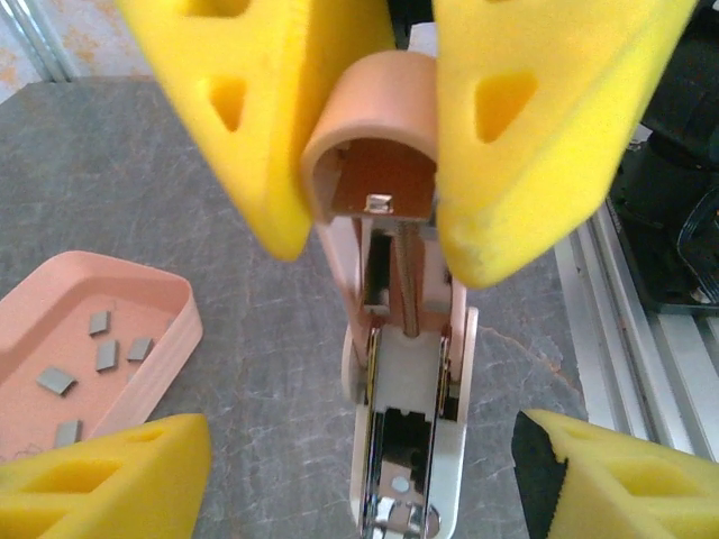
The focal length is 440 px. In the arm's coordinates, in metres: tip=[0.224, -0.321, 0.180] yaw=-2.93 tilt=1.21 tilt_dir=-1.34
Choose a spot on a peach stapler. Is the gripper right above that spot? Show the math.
Peach stapler: pixel (376, 135)
Where the gripper would land: (359, 434)
Gap right in the image ≈ 0.006 m
Gap up in the image ≈ 0.006 m
Image right, in the arm's axes = (cos(yaw), sin(yaw)) = (cos(-2.93), sin(-2.93)) = (-0.978, -0.210)
Image up, in the arm's axes = (-sin(yaw), cos(yaw)) = (0.210, -0.978)
Move = gap right × image right + gap up × image up = 0.006 × (-0.978, -0.210) + 0.006 × (0.210, -0.978) = (-0.005, -0.007) m
Goal = tip + move = (0.224, -0.321) + (-0.005, -0.007) = (0.219, -0.328) m
Distance to move = √((-0.005)² + (-0.007)²) = 0.009 m
Lined up (within 0.02 m)? 0.009 < 0.02, so yes
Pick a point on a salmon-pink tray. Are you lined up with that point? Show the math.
Salmon-pink tray: pixel (169, 338)
Where the gripper would land: (359, 434)
Gap right in the image ≈ -0.129 m
Gap up in the image ≈ 0.118 m
Image right, in the arm's axes = (cos(yaw), sin(yaw)) = (cos(-2.93), sin(-2.93)) = (-0.978, -0.210)
Image up, in the arm's axes = (-sin(yaw), cos(yaw)) = (0.210, -0.978)
Move = gap right × image right + gap up × image up = -0.129 × (-0.978, -0.210) + 0.118 × (0.210, -0.978) = (0.151, -0.088) m
Goal = tip + move = (0.224, -0.321) + (0.151, -0.088) = (0.375, -0.409) m
Distance to move = √(0.151² + (-0.088)²) = 0.175 m
Lined up (within 0.02 m)? 0.175 ≥ 0.02, so no
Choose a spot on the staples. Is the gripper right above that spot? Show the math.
Staples: pixel (107, 354)
Where the gripper would land: (359, 434)
Gap right in the image ≈ -0.190 m
Gap up in the image ≈ 0.129 m
Image right, in the arm's axes = (cos(yaw), sin(yaw)) = (cos(-2.93), sin(-2.93)) = (-0.978, -0.210)
Image up, in the arm's axes = (-sin(yaw), cos(yaw)) = (0.210, -0.978)
Move = gap right × image right + gap up × image up = -0.190 × (-0.978, -0.210) + 0.129 × (0.210, -0.978) = (0.213, -0.086) m
Goal = tip + move = (0.224, -0.321) + (0.213, -0.086) = (0.437, -0.407) m
Distance to move = √(0.213² + (-0.086)²) = 0.230 m
Lined up (within 0.02 m)? 0.230 ≥ 0.02, so no
